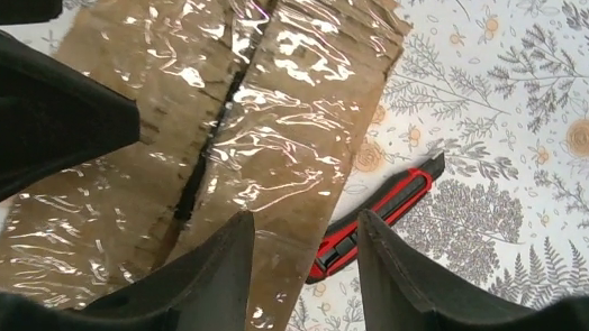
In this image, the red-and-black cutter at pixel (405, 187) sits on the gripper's right.
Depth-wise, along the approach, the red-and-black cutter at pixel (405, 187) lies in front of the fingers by 16 cm.
